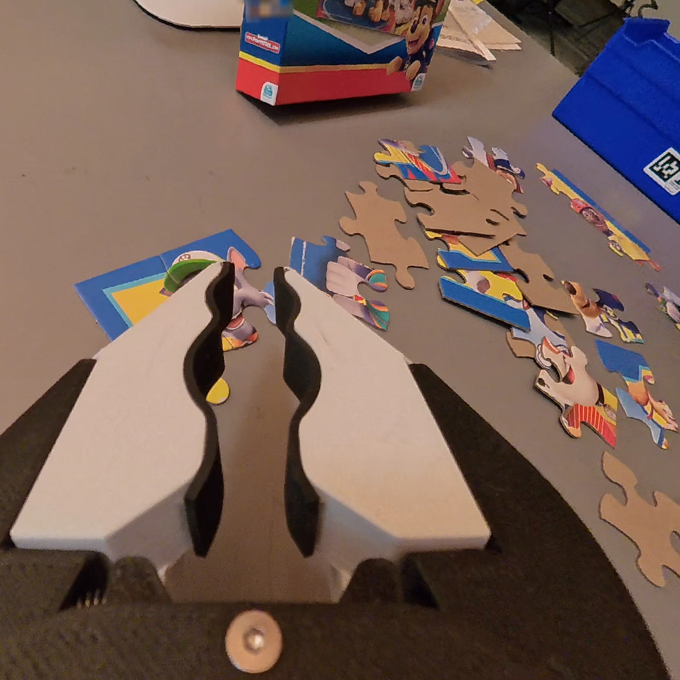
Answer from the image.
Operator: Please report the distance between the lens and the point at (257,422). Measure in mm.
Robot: 191 millimetres, roughly.
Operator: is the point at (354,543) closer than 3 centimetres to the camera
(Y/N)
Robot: N
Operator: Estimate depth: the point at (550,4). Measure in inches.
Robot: Looks like 162.9 inches.
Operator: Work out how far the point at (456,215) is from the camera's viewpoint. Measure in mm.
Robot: Roughly 348 millimetres.
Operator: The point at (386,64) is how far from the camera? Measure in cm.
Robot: Looks like 36.2 centimetres.
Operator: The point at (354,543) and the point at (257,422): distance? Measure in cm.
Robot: 12.6 centimetres
